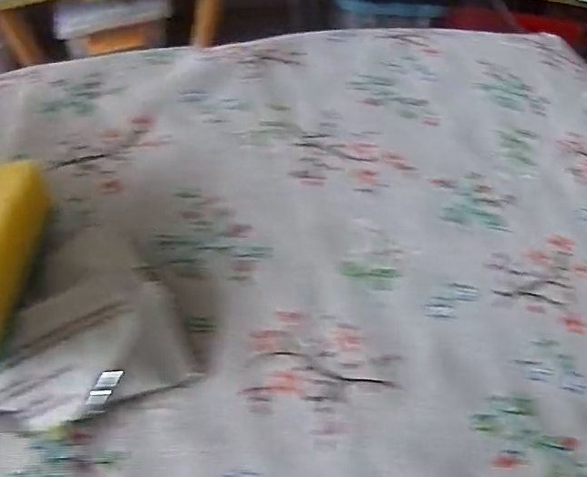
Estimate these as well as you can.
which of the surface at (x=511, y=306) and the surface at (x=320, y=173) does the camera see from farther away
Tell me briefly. Probably the surface at (x=320, y=173).
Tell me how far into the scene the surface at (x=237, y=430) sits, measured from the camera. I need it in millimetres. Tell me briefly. 185 mm or so.
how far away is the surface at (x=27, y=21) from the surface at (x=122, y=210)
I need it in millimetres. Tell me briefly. approx 647 mm
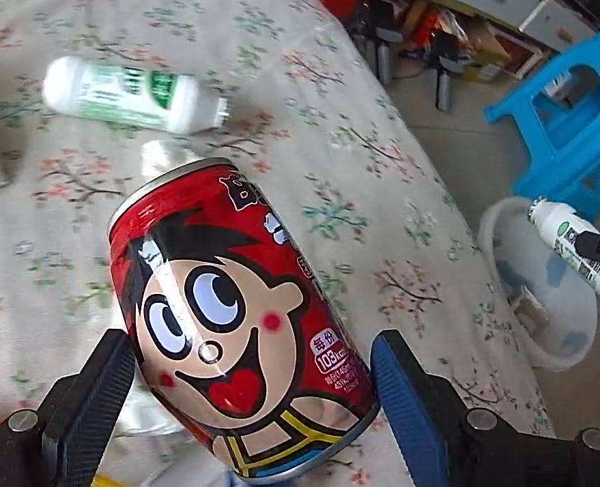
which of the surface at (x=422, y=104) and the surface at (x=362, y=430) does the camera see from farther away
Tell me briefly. Probably the surface at (x=422, y=104).
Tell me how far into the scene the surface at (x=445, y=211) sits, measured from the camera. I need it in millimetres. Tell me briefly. 339 mm or so.
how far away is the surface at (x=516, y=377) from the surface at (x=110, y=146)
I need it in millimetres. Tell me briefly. approx 341 mm
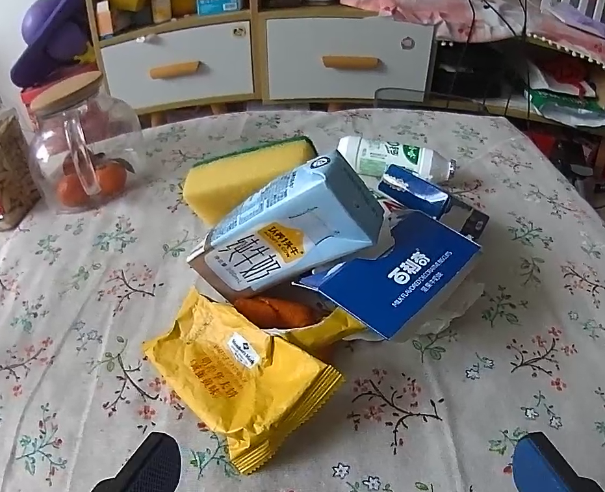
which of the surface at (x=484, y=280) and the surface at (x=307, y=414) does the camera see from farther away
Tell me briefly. Probably the surface at (x=484, y=280).
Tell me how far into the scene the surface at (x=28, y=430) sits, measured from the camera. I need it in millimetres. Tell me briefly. 206 mm or so.
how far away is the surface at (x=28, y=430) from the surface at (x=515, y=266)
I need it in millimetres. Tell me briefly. approx 403 mm
